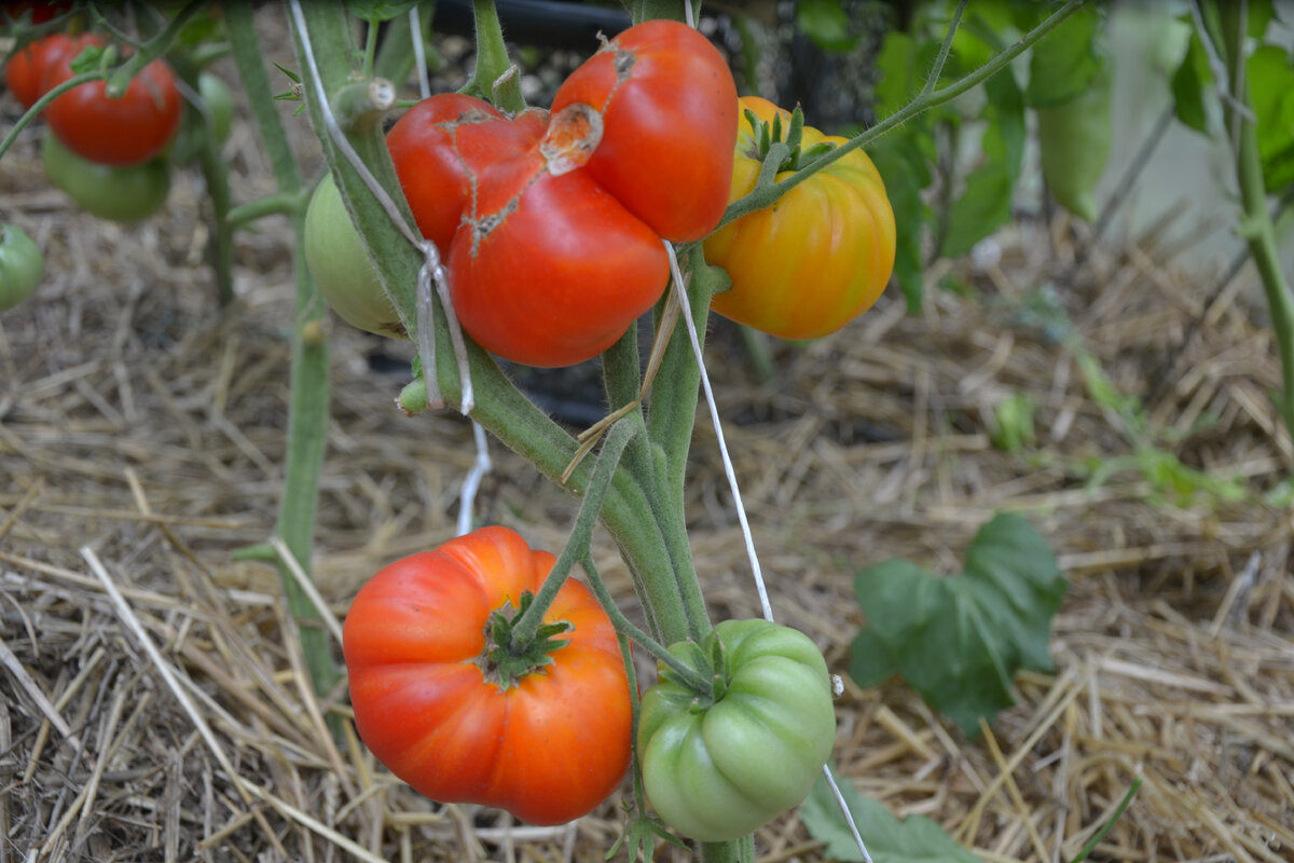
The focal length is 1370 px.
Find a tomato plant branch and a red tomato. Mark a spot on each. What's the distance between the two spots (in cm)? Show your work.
Tomato plant branch: pixel (641, 634), depth ≈ 38.4 cm
Red tomato: pixel (459, 695), depth ≈ 39.7 cm
Gap across the image ≈ 5.6 cm
Depth gap = 39.7 - 38.4 = 1.3 cm
Straight-line distance = √(gap across the image² + depth gap²) = √(5.6² + 1.3²) = 5.7 cm
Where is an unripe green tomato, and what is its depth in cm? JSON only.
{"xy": [739, 734], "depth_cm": 37.4}
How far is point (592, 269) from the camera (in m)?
0.369
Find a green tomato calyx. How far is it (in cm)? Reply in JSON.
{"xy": [522, 655], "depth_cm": 39.9}
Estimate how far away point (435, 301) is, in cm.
39.4
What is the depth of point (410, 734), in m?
0.396
